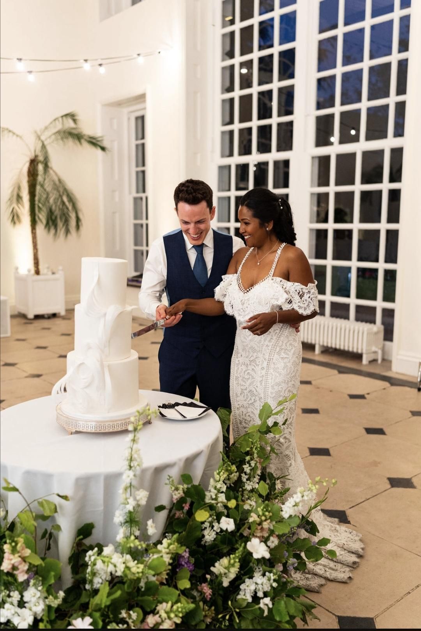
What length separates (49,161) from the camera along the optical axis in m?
9.42

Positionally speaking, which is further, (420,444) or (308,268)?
(420,444)

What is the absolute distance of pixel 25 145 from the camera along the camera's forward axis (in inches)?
368

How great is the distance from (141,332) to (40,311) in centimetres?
732

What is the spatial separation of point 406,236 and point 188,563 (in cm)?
461

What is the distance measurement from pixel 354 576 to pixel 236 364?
3.51 feet

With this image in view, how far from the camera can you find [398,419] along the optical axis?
4.46 m

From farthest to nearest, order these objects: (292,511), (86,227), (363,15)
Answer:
(86,227) > (363,15) > (292,511)

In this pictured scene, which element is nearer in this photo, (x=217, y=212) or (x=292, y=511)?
(x=292, y=511)

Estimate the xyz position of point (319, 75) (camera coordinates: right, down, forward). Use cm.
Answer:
(126, -277, 651)

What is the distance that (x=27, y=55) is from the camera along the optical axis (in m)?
9.20

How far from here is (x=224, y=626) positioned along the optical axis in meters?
1.76

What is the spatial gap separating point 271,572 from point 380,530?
1.25m

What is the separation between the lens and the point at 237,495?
77.0 inches

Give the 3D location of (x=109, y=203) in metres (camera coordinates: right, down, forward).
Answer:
(-1.79, -1.99, 10.04)

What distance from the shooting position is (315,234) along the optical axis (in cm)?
692

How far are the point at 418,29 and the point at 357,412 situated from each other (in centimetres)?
360

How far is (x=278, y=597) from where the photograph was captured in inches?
72.1

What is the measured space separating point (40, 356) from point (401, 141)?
15.2 ft

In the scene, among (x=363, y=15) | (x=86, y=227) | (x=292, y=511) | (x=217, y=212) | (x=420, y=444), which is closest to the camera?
(x=292, y=511)

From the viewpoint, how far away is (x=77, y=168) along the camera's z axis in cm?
993

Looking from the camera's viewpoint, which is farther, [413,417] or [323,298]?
[323,298]

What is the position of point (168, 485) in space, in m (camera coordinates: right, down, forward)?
(-0.13, 0.54, 1.78)
